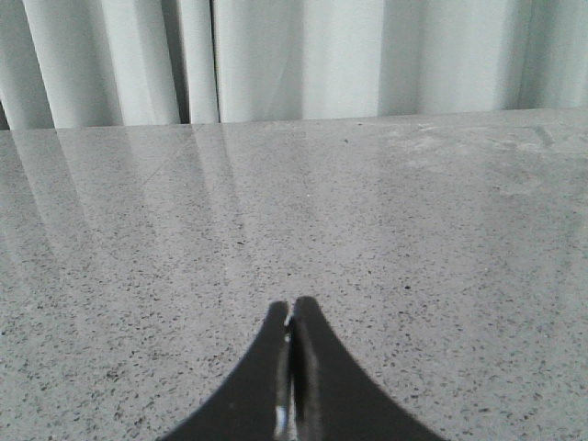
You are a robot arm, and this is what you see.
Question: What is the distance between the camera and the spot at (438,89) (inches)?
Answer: It's 25.3 inches away.

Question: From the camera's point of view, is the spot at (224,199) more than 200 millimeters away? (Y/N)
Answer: Y

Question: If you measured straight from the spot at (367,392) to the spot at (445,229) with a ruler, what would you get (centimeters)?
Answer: Approximately 28.5 centimeters.

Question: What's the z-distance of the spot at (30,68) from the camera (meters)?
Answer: Close to 0.692 meters.

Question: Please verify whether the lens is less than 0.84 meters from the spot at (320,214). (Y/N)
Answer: Y

